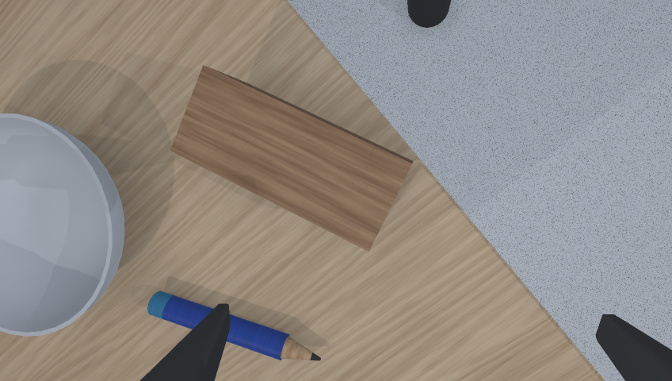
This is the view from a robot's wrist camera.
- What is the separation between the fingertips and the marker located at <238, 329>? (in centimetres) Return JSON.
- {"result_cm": 21.7}
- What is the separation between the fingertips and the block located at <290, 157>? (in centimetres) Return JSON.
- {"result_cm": 13.7}
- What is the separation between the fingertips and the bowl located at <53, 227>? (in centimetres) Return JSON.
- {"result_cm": 33.7}
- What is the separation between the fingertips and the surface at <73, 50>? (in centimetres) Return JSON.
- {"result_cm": 34.2}
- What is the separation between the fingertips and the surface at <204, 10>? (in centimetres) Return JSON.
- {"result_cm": 27.7}
